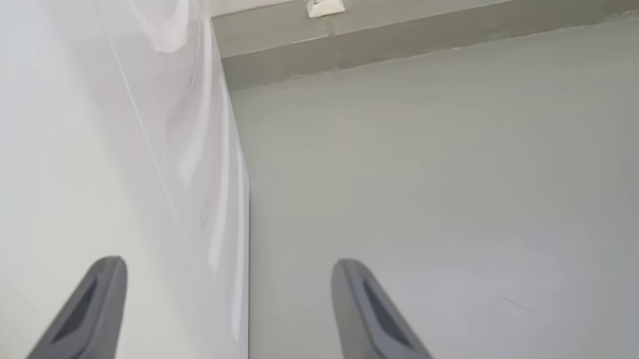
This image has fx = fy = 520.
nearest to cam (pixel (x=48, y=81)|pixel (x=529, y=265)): pixel (x=48, y=81)
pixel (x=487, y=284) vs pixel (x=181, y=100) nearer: pixel (x=181, y=100)
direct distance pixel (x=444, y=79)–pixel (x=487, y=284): 48.3 centimetres
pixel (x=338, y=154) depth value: 85.7 centimetres
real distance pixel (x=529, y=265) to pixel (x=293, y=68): 61.9 centimetres
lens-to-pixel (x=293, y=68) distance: 107.9 centimetres
